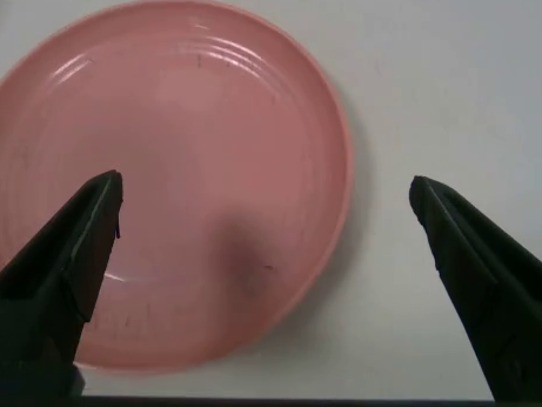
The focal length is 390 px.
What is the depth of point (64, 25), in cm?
23.1
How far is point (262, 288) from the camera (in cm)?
17.0
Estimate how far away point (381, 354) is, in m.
0.158
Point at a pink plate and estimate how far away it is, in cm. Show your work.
Position in the image: (173, 94)
Opposite edges: (11, 72), (306, 290)
Size in the image = sqrt((306 - 11)^2 + (290 - 72)^2) = 367 px
Real size: about 18.0 cm
Depth = focal length * real size / size in the image = 390 * 18.0 / 367 = 19.1 cm
